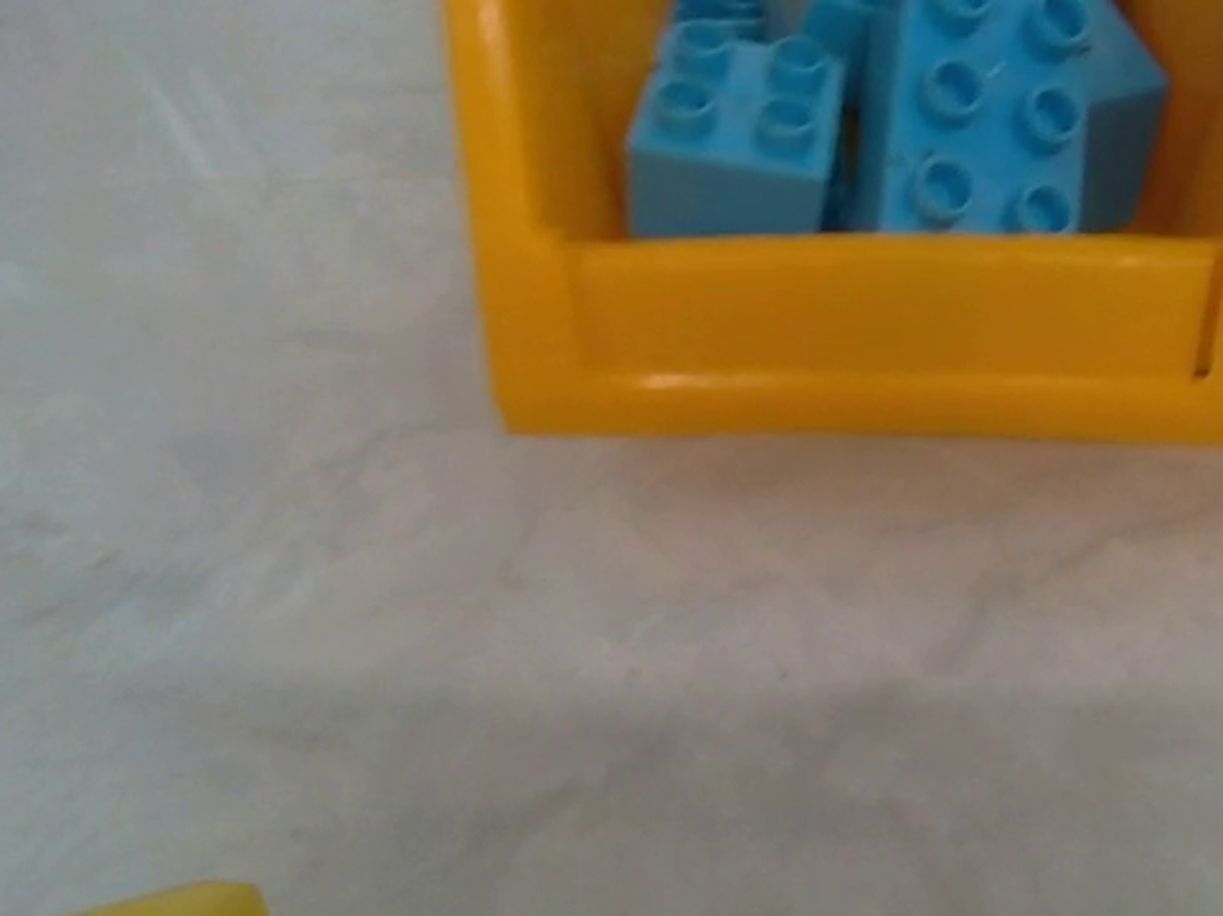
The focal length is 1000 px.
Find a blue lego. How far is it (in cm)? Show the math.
Location: (734, 133)
Endpoints: (633, 129), (838, 129)
Size in pixels = 838 - 633 = 205 px
Actual size ≈ 3.3 cm
Depth = focal length × actual size / size in pixels = 1000 × 3.3 / 205 = 16.1 cm
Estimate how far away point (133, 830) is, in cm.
15.2
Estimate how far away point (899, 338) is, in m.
0.14
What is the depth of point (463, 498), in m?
0.18
